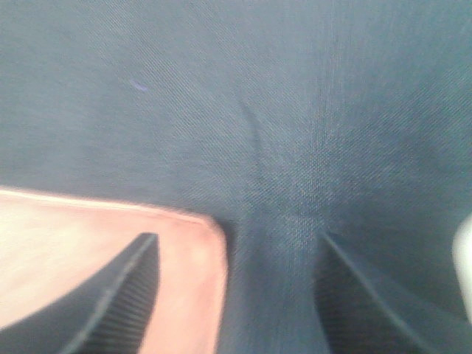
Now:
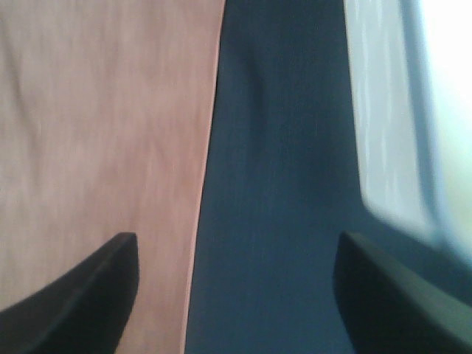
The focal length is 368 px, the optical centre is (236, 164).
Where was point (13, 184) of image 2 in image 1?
out of view
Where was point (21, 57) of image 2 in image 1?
out of view
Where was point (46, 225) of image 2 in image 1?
out of view
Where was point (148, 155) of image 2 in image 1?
out of view
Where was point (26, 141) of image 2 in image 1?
out of view
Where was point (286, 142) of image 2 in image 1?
out of view
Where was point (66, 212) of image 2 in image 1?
out of view
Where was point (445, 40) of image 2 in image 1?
out of view
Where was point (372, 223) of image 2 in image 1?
out of view
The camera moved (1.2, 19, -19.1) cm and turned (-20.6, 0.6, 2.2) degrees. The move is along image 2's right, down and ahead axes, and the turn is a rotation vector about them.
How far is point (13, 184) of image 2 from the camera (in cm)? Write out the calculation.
Same point in image 1: out of view, so can't triangulate
Depth by eye ≈ 39.3 cm
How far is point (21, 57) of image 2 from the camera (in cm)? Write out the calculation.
Same point in image 1: out of view, so can't triangulate
Depth by eye ≈ 39.4 cm
